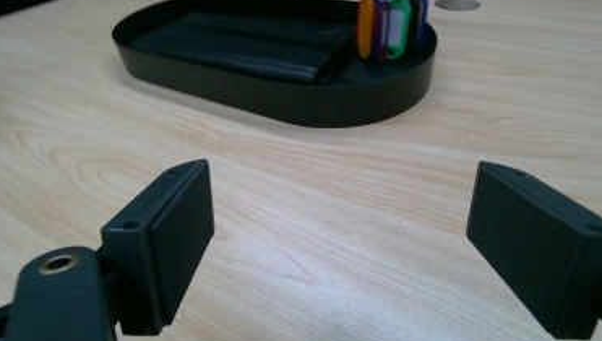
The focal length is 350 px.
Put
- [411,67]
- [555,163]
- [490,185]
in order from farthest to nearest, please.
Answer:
[411,67] > [555,163] > [490,185]

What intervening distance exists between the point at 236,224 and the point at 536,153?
17.3cm

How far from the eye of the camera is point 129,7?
46.7 centimetres

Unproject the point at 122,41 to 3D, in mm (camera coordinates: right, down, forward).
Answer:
(-165, -119, 329)

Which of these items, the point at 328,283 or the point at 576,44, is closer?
the point at 328,283

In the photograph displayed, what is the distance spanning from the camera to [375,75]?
0.903 ft

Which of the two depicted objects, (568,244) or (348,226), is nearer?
(568,244)

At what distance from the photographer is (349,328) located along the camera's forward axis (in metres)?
0.134

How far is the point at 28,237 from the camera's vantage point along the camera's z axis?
18.3 centimetres

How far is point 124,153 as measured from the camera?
0.754 ft

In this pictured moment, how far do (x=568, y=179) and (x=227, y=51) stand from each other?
9.69 inches

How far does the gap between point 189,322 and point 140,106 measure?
0.617 feet

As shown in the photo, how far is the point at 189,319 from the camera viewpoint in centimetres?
14.3

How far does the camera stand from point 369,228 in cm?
16.9

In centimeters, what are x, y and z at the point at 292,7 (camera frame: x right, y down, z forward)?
(-0.8, -16.1, 34.7)

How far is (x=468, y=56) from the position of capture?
29.5cm

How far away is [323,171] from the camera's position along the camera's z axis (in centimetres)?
20.1

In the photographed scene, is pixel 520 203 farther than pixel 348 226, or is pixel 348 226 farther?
pixel 348 226

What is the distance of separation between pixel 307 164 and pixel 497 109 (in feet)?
0.450

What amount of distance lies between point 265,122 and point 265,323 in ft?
0.461

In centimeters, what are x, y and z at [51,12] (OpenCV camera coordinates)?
(-33.3, -21.1, 47.6)

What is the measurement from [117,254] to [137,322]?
15mm

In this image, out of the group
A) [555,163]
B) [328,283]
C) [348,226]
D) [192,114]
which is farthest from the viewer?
[192,114]
